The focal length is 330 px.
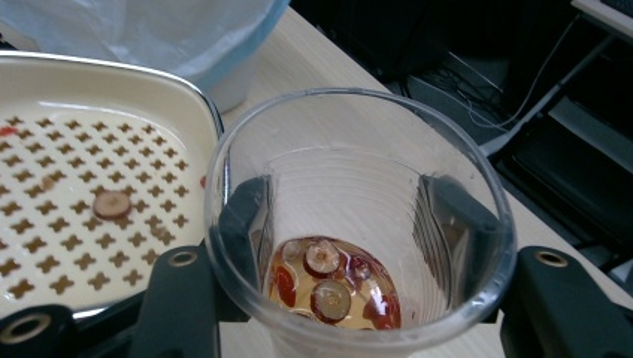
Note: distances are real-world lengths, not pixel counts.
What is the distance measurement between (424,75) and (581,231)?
1.365m

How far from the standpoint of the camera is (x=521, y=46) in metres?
1.749

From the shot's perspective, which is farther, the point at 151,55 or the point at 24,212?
the point at 151,55

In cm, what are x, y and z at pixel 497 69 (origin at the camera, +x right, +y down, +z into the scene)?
(115.4, -69.5, 204.6)

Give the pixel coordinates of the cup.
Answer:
(359,185)

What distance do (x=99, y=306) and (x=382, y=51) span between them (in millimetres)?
1817

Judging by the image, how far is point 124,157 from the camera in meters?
0.175

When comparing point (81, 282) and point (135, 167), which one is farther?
point (135, 167)

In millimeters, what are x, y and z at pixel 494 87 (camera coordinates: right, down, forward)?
(1158, -593, 2088)

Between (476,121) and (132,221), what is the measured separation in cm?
203.0

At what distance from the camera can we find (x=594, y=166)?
95.5cm

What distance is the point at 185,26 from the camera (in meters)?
0.243

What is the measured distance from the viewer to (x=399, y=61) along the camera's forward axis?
170.9 cm

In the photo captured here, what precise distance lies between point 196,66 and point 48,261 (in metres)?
0.183

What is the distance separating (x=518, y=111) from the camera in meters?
1.860

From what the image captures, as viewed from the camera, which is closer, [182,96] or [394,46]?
[182,96]

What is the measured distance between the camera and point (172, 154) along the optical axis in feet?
0.611

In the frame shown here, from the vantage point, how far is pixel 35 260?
131 mm
